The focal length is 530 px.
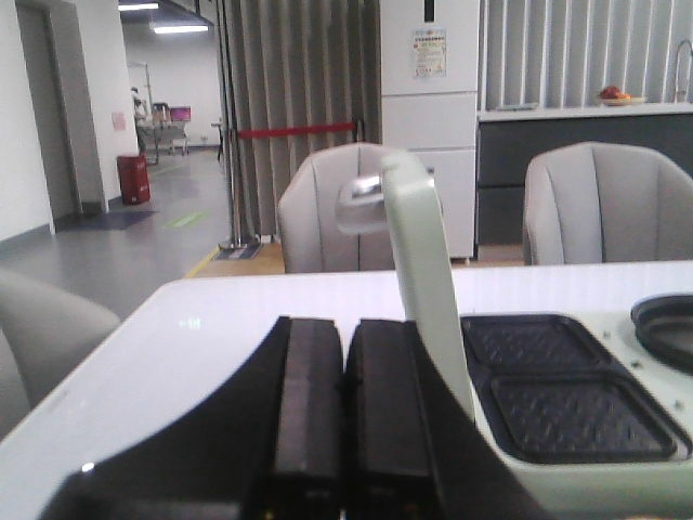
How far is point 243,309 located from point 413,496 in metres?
0.759

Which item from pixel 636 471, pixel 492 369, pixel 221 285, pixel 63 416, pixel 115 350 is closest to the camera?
pixel 636 471

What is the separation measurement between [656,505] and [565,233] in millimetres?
1076

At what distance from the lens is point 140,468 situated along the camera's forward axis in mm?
66

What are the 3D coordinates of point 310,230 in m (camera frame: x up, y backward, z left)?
(0.017, -1.590, 0.112)

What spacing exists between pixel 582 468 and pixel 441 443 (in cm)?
33.0

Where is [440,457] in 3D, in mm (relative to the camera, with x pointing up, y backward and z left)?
(-31, -74, -13)

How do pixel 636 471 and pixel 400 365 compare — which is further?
pixel 636 471

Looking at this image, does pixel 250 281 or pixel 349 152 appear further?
pixel 349 152

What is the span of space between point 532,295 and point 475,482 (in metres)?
0.787

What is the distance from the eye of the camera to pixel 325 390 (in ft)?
0.302

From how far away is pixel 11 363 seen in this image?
26.69 inches

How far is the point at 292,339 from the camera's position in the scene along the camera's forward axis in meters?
0.106

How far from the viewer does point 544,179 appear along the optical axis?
4.409 ft

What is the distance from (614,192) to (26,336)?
1330mm

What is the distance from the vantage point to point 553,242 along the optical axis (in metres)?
1.322

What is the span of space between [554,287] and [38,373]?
0.753 metres

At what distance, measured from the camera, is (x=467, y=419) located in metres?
0.084

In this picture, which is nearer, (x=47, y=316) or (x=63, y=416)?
(x=63, y=416)

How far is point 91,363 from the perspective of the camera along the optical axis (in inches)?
25.89

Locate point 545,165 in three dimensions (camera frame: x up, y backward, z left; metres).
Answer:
(0.180, -1.360, -0.504)

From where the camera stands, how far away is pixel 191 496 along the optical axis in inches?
2.44

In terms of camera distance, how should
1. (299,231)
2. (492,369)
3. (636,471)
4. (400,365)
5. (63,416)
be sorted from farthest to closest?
(299,231) > (63,416) > (492,369) > (636,471) > (400,365)
